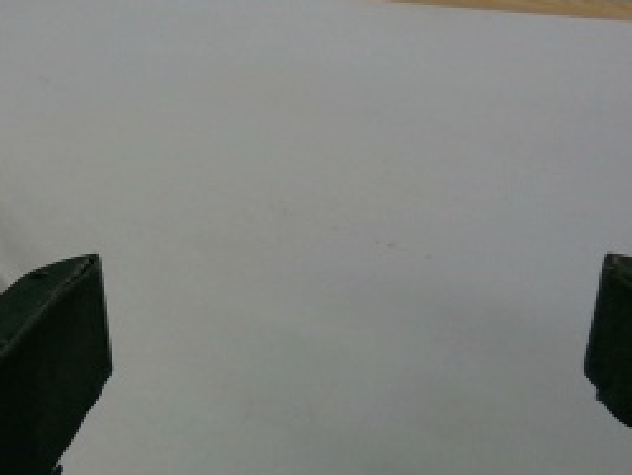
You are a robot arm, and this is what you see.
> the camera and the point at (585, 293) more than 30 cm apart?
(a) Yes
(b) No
(b)
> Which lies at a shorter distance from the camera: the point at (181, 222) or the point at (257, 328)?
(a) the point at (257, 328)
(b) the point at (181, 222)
(a)
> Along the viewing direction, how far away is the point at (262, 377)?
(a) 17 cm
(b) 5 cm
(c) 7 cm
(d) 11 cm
(a)
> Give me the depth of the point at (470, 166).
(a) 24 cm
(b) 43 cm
(a)
